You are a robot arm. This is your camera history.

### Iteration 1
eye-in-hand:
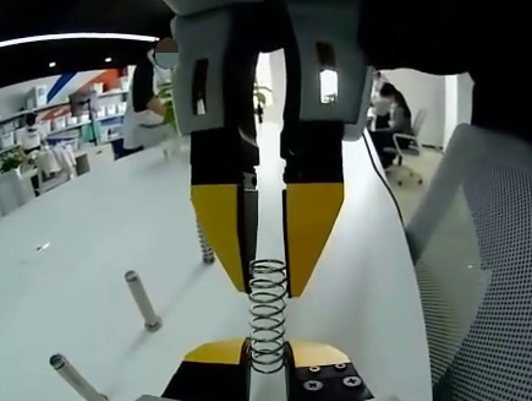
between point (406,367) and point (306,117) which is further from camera point (406,367)

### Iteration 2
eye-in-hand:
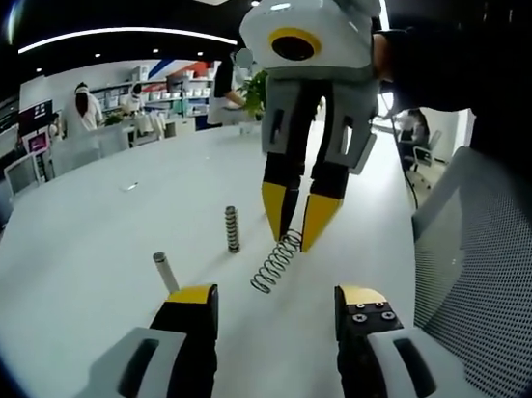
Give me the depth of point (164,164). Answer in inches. 23.4
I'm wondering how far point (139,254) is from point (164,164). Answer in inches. 17.4
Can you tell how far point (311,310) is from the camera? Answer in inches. 6.7

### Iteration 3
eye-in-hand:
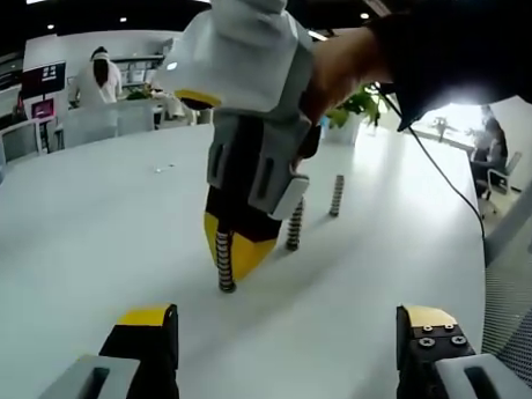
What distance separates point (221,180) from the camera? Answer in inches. 7.2
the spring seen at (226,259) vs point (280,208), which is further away spring seen at (226,259)
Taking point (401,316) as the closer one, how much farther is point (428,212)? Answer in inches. 11.6
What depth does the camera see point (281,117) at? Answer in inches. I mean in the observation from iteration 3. 5.4

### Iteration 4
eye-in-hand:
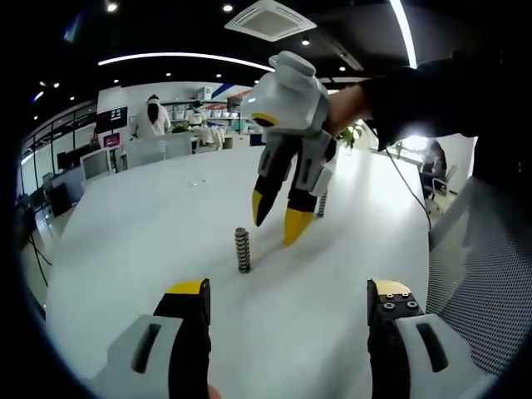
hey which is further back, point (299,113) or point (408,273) point (408,273)
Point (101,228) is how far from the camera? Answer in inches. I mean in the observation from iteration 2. 10.6
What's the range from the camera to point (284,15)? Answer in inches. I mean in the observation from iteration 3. 4.0
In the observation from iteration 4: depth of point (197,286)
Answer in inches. 3.5
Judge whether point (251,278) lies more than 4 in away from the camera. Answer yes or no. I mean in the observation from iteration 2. yes
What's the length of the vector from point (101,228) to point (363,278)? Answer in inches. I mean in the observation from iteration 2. 16.0
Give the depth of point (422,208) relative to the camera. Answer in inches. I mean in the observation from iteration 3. 15.6
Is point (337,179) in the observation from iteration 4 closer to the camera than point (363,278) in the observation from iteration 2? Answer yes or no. no
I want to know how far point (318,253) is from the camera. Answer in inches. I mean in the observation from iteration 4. 9.7
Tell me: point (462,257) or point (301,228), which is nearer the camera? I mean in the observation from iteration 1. point (301,228)
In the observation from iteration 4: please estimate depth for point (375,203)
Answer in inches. 17.1
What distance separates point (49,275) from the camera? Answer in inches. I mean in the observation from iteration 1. 10.2
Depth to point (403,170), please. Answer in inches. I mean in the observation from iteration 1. 109.8
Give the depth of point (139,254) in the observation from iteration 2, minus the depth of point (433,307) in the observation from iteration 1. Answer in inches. 1.3
